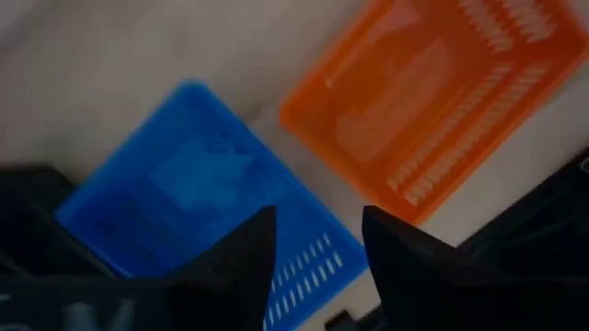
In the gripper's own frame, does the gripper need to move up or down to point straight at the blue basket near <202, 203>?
Down.
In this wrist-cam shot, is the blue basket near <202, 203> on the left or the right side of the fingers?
Left.
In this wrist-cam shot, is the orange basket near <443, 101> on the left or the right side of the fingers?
Right.
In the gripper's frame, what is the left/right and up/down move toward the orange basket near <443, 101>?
Right 10.1 cm; up 2.6 cm.
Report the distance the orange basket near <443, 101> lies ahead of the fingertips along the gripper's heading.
13.3 cm.
